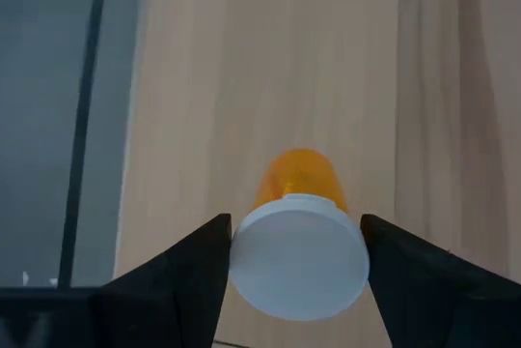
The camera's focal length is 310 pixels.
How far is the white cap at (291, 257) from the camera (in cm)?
9.3
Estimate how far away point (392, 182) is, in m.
0.185
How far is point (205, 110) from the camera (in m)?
0.224
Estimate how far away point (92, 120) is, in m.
1.405
